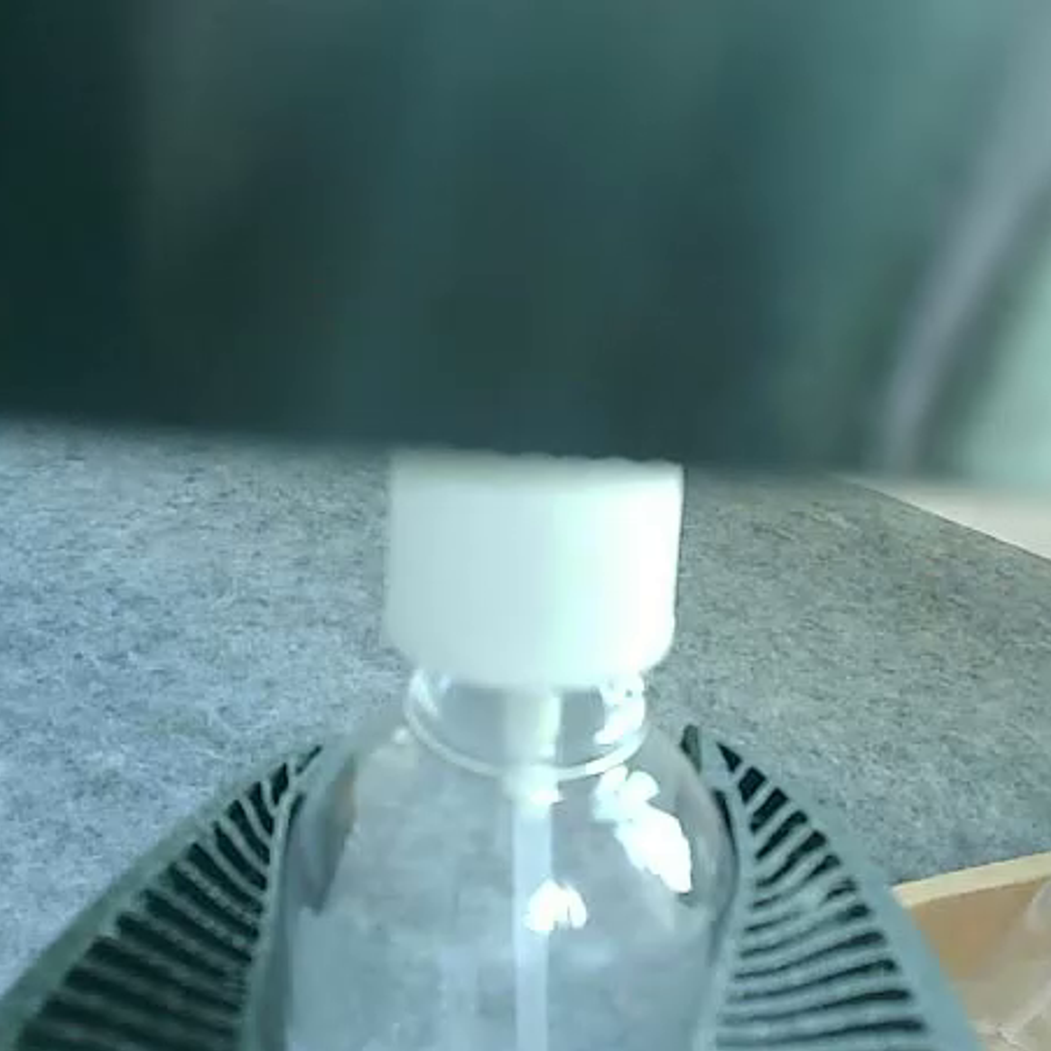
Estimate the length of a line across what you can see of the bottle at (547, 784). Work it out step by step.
Physical size: about 3.9 cm
Edge pixels: (312, 784), (703, 784)
Size in pixels = 703 - 312 = 391 px
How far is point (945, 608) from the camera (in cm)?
40.0
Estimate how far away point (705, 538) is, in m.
0.418
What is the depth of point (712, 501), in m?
0.442
